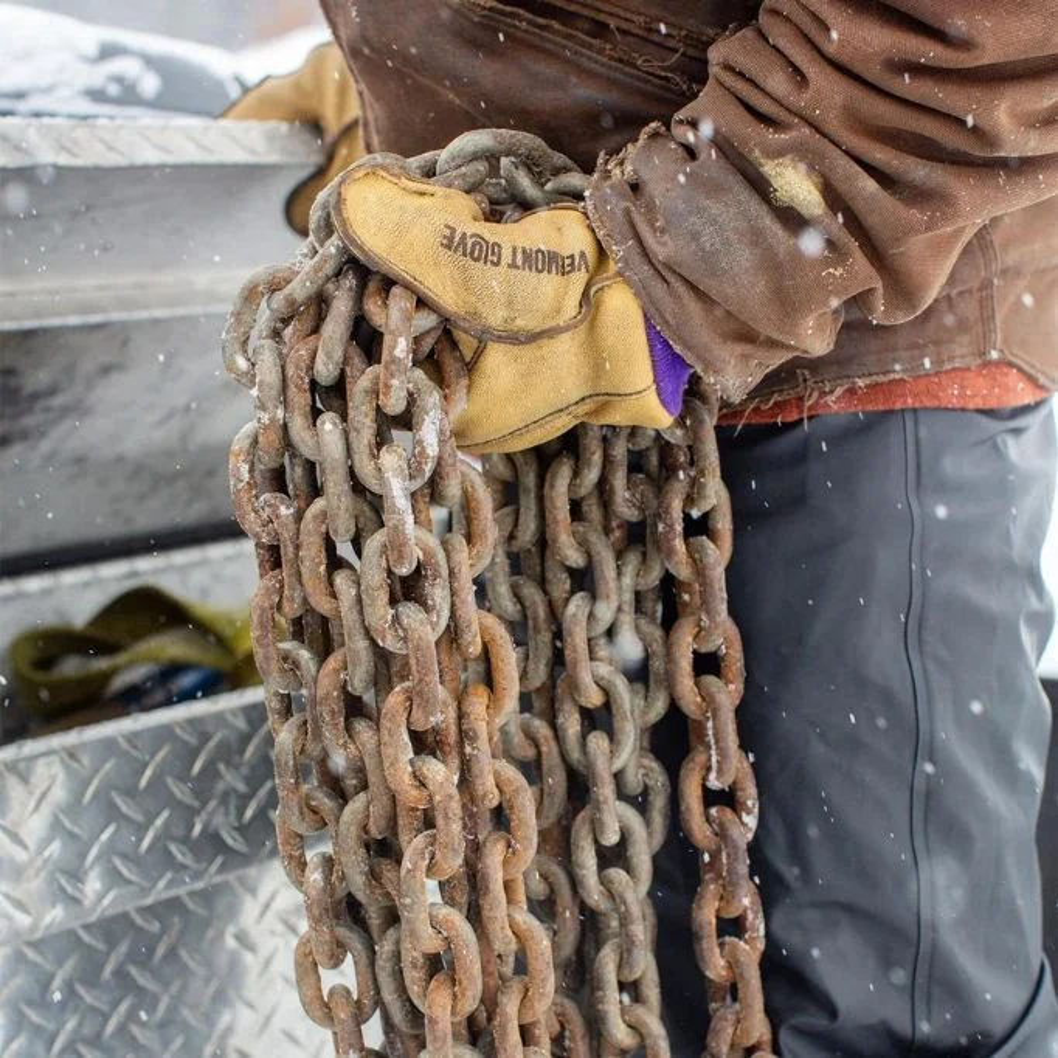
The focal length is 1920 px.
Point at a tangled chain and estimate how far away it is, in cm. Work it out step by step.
Position in the image: (466, 697)
Edges: (404, 163), (577, 1057)
Apparent span = sqrt((577 - 404)^2 + (1057 - 163)^2) = 911 px
Actual span: about 39.1 cm
Depth = focal length * actual span / apparent span = 1920 * 39.1 / 911 = 82.4 cm
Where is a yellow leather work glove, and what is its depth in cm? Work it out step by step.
Position in the image: (515, 311)
Edges: (348, 174), (664, 425)
Apparent span = sqrt((664 - 348)^2 + (425 - 174)^2) = 404 px
Actual span: about 17.2 cm
Depth = focal length * actual span / apparent span = 1920 * 17.2 / 404 = 81.7 cm
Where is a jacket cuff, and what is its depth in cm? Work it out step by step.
Position in the image: (703, 259)
Edges: (625, 151), (777, 365)
Apparent span = sqrt((777 - 625)^2 + (365 - 151)^2) = 262 px
Actual span: about 11.2 cm
Depth = focal length * actual span / apparent span = 1920 * 11.2 / 262 = 82.1 cm
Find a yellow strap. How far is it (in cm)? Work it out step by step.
Position in the image: (127, 646)
Edges: (13, 670), (248, 624)
Apparent span = sqrt((248 - 13)^2 + (670 - 624)^2) = 239 px
Actual span: about 14.1 cm
Depth = focal length * actual span / apparent span = 1920 * 14.1 / 239 = 113.3 cm
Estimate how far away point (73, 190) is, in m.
1.051
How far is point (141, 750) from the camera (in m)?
0.977
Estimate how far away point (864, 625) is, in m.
0.913
